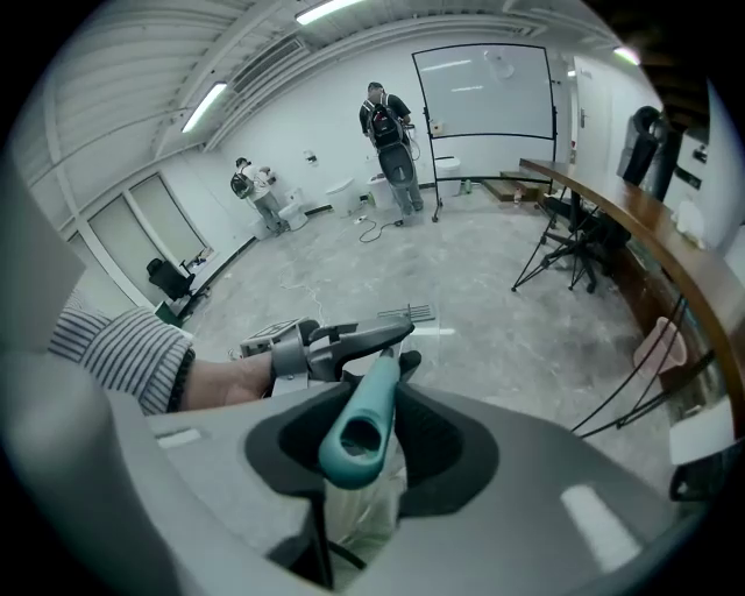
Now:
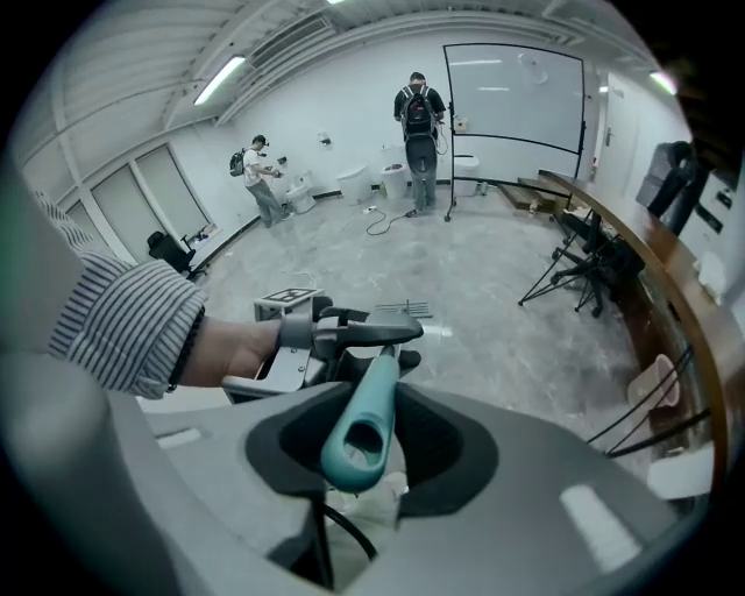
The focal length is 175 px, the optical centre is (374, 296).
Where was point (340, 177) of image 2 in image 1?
[329, 191]
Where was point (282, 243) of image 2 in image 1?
[278, 261]
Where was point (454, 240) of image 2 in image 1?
[443, 239]
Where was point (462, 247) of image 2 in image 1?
[452, 244]
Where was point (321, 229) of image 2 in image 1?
[316, 243]
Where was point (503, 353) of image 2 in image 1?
[502, 338]
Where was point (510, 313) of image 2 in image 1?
[504, 300]
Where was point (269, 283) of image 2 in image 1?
[269, 299]
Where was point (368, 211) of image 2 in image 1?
[359, 221]
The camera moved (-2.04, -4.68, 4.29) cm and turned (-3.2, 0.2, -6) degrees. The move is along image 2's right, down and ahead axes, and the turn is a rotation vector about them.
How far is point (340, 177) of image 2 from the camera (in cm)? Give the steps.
Same point in image 1: (329, 191)
Lens distortion: too large to triangulate
Depth ≈ 230.1 cm
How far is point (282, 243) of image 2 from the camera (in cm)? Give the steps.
Same point in image 1: (278, 261)
Lens distortion: too large to triangulate
Depth ≈ 222.0 cm
